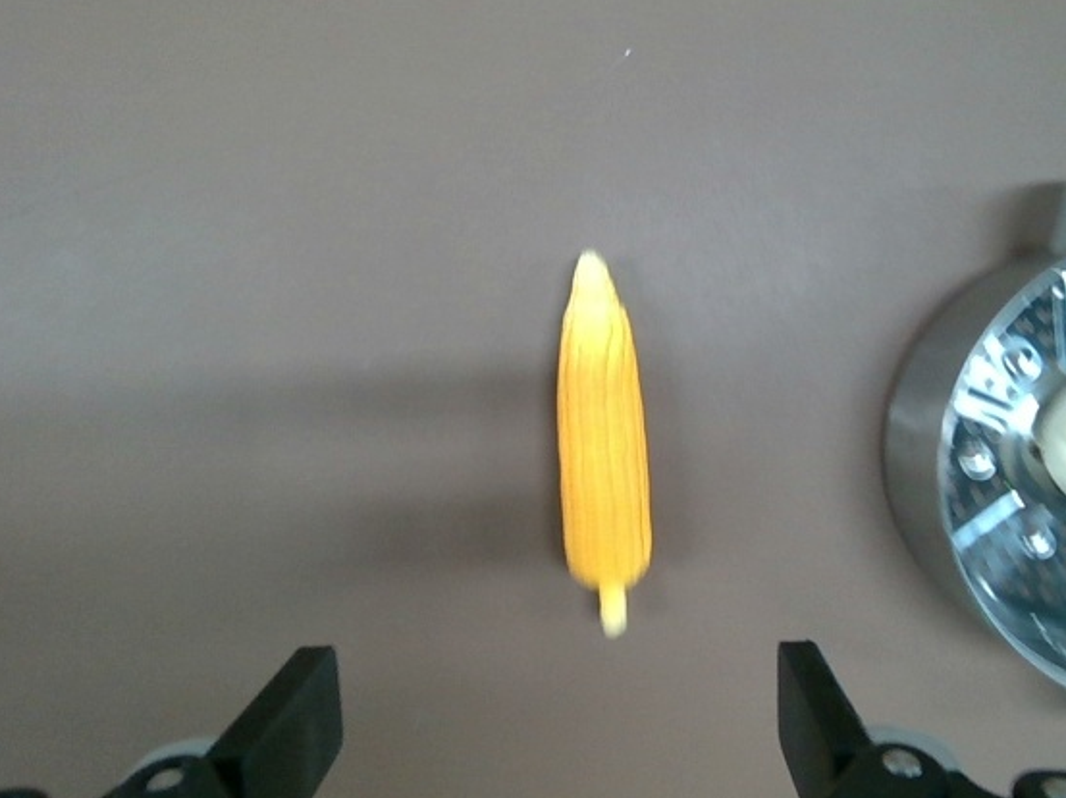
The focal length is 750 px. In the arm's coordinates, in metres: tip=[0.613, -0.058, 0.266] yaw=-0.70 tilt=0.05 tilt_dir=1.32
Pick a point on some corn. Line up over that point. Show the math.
Corn: at (602, 446)
Where the gripper would land: (594, 463)
Error right in the picture ~ 0.004 m
Error up in the picture ~ 0.009 m
Picture right, in the arm's axes = (cos(yaw), sin(yaw)) = (cos(-0.70), sin(-0.70)) = (0.765, -0.644)
Picture up, in the arm's axes = (-sin(yaw), cos(yaw)) = (0.644, 0.765)
Move = error right * picture right + error up * picture up = 0.004 * (0.765, -0.644) + 0.009 * (0.644, 0.765) = (0.009, 0.004) m
Target = tip + move = (0.613, -0.058) + (0.009, 0.004) = (0.622, -0.054) m
Distance to move = sqrt(0.009**2 + 0.004**2) = 0.010 m
Lined up before the move (within 0.02 m)? 0.010 < 0.02, so yes
